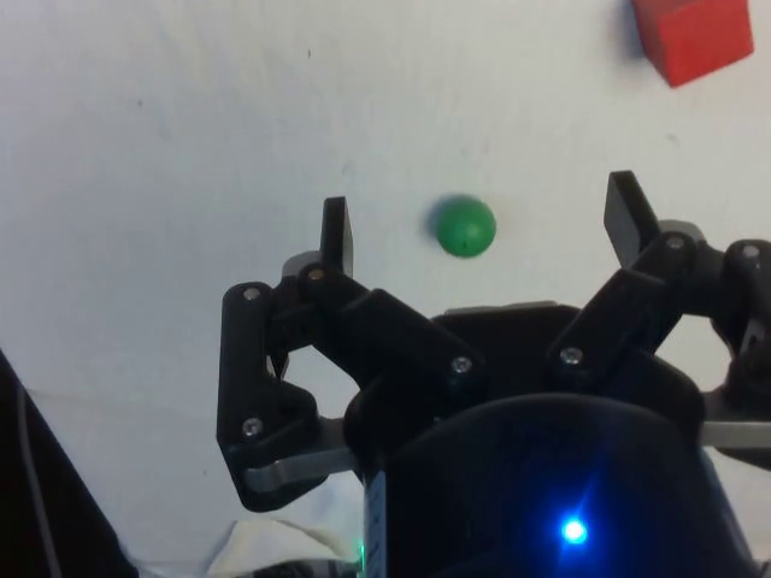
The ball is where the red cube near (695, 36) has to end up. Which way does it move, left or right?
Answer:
Left.
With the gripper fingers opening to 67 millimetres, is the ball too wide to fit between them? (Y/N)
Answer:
N.
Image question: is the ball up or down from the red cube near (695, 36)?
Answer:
Down.
